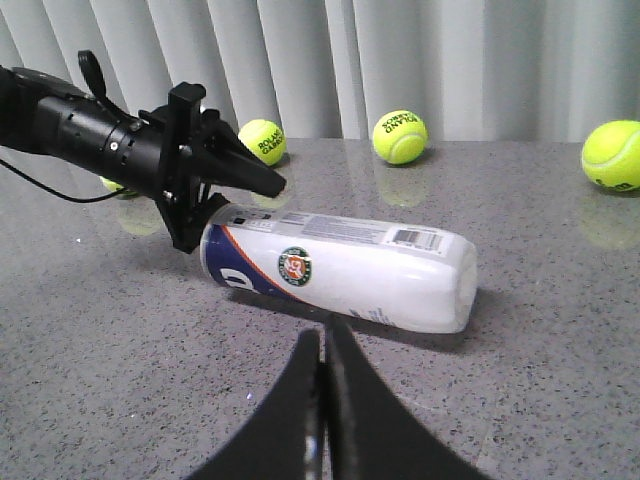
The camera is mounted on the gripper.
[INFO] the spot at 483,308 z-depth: 14 inches
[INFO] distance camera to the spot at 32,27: 40 inches
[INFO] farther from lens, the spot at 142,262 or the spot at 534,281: the spot at 142,262
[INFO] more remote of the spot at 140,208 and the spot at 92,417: the spot at 140,208
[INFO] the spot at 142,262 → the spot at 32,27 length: 30 inches
